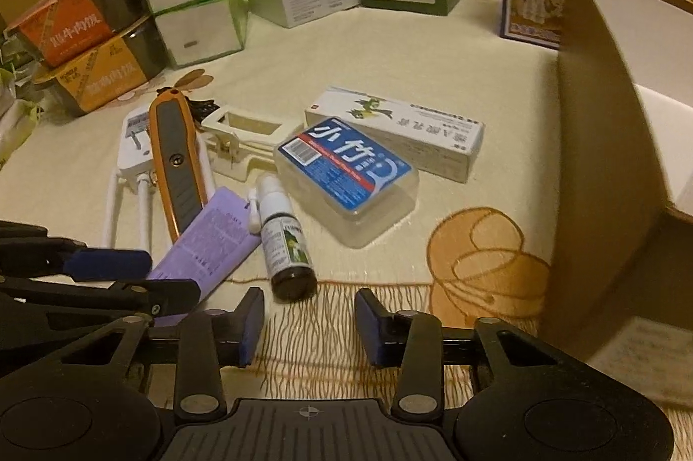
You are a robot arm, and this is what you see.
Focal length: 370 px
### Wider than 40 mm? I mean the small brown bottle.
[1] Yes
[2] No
2

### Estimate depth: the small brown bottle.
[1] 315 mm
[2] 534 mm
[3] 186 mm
3

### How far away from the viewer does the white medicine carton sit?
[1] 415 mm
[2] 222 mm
2

